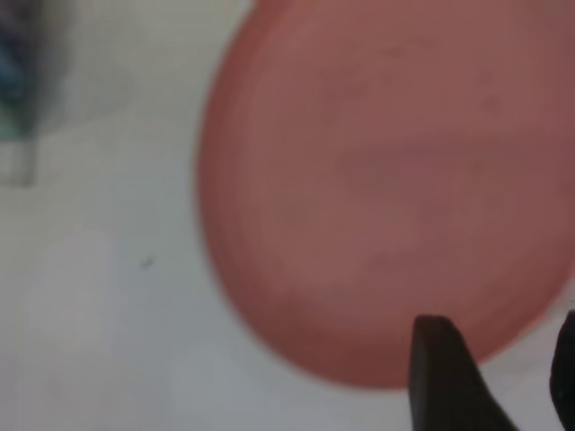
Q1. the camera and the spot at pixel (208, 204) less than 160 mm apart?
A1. No.

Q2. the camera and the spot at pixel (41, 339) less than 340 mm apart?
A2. No.

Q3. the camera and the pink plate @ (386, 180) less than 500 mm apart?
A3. Yes.

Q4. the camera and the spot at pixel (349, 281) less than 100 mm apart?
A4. No.

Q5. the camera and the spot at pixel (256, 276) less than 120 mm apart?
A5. No.

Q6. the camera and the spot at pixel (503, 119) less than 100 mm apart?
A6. No.

